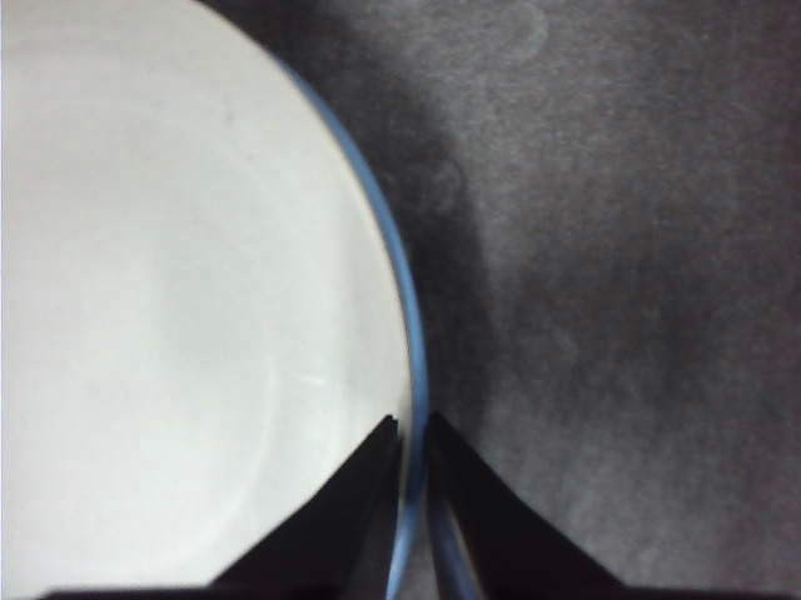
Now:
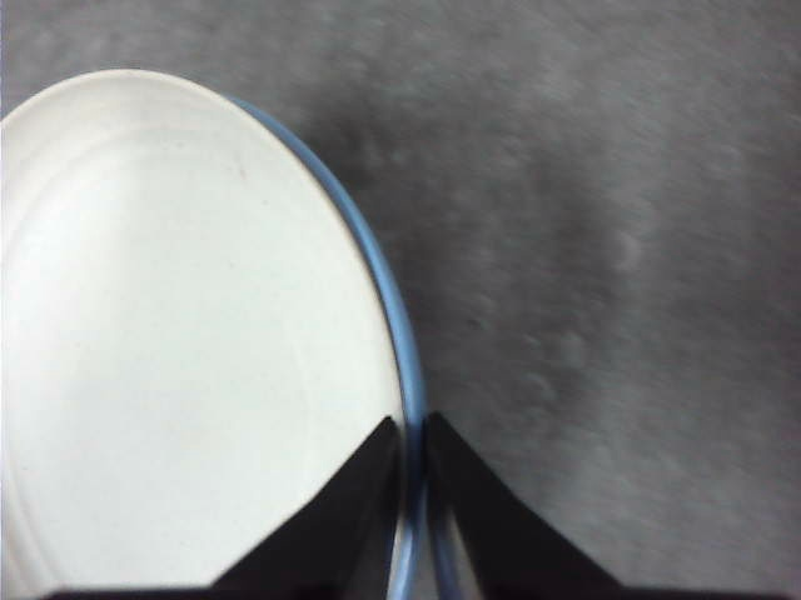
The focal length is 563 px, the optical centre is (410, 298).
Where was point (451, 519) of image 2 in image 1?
on the gripper
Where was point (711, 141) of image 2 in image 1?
out of view
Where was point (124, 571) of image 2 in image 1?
out of view
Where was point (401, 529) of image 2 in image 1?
moved
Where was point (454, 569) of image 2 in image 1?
on the gripper
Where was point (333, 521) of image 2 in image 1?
on the gripper
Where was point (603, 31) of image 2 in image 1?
out of view
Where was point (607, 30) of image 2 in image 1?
out of view
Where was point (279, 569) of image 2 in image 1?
on the gripper
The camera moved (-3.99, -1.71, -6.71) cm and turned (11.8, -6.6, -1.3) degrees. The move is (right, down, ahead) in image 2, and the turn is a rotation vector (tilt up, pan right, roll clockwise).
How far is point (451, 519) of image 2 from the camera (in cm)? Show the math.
Match in image 1: it moves with the camera, so can't triangulate
Depth ≈ 8.8 cm
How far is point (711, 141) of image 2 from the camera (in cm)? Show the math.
Match in image 1: out of view, so can't triangulate
Depth ≈ 21.3 cm
